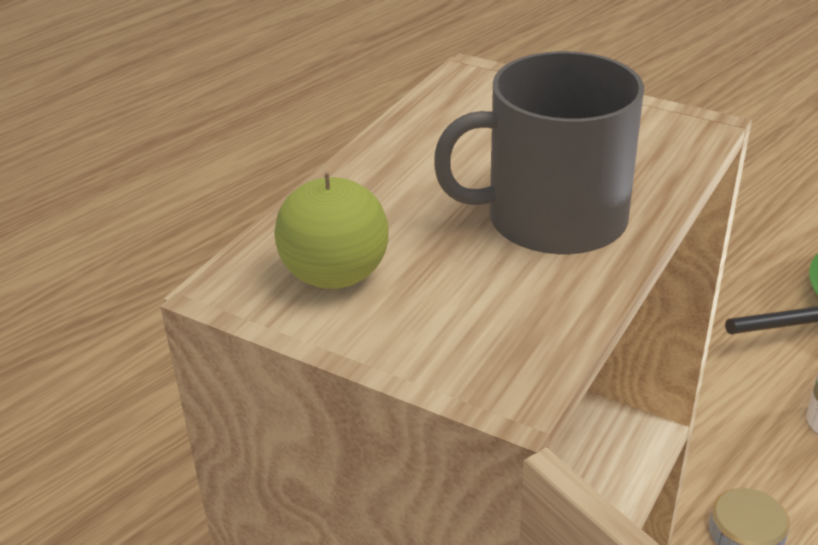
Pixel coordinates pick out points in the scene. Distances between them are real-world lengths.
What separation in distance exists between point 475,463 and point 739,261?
1196 mm

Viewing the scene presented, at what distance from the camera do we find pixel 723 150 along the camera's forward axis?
2.395 feet

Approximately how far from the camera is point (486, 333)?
58.4cm

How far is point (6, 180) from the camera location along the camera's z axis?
188.0cm

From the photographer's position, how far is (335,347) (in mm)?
578

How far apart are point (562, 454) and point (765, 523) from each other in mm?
407

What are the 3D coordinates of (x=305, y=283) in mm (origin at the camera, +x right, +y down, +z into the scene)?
(-61, 6, 624)

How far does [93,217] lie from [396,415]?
1.341m

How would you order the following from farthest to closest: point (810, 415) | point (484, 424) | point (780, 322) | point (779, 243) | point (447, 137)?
point (779, 243), point (780, 322), point (810, 415), point (447, 137), point (484, 424)

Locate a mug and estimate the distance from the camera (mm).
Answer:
[555,159], 601 mm

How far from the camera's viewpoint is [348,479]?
60.8 cm

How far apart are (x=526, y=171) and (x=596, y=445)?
38.0 cm

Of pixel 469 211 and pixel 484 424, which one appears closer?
pixel 484 424

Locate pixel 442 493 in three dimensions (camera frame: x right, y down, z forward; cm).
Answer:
(1.8, 11.8, 57.0)

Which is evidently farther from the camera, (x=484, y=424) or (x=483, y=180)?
(x=483, y=180)

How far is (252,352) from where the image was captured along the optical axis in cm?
58.8

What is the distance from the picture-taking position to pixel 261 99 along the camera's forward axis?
2.094m

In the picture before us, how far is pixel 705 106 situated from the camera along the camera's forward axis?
2.022m
